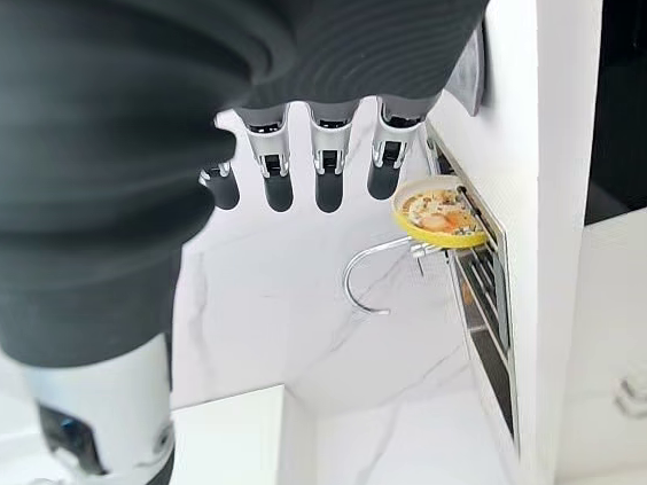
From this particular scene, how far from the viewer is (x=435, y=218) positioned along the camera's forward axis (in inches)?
21.70

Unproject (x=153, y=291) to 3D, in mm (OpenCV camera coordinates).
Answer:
(-30, 9, 63)

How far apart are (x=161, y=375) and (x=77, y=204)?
37 mm

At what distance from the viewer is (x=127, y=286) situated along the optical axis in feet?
0.196

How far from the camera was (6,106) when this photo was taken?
45mm

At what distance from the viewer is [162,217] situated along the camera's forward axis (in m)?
0.060

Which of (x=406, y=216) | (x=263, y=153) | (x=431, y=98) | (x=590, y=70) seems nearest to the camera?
(x=431, y=98)

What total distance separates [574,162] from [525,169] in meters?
0.036

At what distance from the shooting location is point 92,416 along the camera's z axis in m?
0.064

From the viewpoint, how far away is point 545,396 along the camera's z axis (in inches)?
21.13

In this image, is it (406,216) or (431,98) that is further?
(406,216)

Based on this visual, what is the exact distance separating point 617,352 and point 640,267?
0.187 meters

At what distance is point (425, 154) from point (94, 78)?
877 millimetres

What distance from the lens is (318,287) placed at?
1120 mm

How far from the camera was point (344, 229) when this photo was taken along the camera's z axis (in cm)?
100.2

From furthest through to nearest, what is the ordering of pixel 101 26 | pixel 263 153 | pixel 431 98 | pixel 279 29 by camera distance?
pixel 263 153 > pixel 431 98 > pixel 279 29 > pixel 101 26

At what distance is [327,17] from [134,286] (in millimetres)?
61

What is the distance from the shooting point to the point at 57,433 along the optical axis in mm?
66

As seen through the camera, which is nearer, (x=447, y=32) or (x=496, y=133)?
(x=447, y=32)

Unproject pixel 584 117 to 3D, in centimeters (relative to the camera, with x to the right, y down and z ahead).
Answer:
(18.7, -8.9, 26.4)

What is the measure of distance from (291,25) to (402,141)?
0.300ft

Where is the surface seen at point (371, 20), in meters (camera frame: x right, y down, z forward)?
(0.010, -0.045, 0.074)
